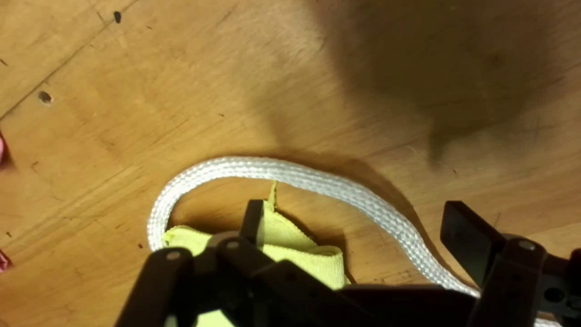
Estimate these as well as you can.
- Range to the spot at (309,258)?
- Around 21.5 cm.
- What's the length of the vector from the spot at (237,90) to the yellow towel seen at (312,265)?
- Around 12.1 cm.
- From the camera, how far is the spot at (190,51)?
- Around 19.7 cm.
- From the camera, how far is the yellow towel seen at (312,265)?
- Around 21.6 cm.
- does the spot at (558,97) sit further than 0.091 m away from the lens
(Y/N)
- Y.
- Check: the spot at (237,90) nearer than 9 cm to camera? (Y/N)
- N.
